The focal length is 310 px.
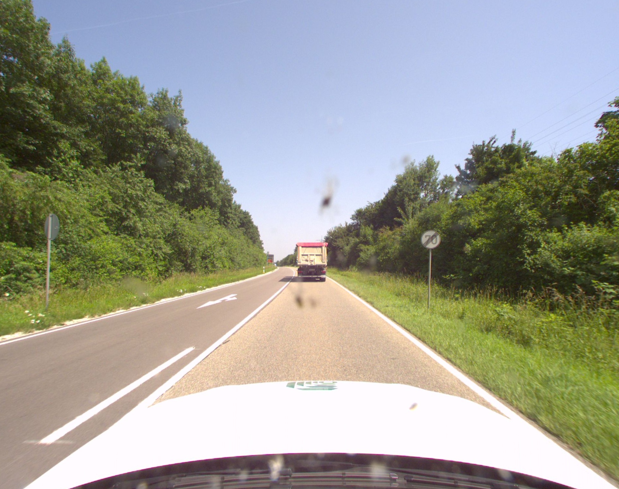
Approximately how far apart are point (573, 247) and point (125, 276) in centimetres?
2117

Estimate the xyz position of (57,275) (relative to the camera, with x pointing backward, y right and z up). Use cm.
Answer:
(-1269, -1027, -128)

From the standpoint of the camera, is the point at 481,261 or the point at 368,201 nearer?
the point at 481,261

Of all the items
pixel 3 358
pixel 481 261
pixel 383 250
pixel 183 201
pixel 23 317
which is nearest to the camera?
pixel 3 358

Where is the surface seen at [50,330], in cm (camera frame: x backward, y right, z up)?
(-716, -601, -198)

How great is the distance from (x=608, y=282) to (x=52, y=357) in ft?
39.0

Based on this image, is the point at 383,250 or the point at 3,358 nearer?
the point at 3,358

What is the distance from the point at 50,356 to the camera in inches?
203

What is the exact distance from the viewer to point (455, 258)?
16567 mm

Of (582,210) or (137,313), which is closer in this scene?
(137,313)

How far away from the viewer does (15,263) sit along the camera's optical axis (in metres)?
11.6

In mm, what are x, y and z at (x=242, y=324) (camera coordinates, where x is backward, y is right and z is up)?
(-7982, -1711, -2035)

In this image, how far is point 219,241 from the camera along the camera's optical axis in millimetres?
36567

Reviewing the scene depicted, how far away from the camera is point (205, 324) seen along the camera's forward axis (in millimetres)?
7870

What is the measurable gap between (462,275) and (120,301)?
549 inches

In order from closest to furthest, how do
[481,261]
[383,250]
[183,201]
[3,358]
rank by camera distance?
[3,358]
[481,261]
[383,250]
[183,201]

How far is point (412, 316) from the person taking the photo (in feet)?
28.2

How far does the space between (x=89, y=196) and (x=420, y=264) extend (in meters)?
21.6

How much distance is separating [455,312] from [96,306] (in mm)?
11082

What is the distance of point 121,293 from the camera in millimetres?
13495

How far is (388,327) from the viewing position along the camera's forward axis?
7518 mm

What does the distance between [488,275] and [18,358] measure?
1396 centimetres

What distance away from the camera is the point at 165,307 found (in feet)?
35.6
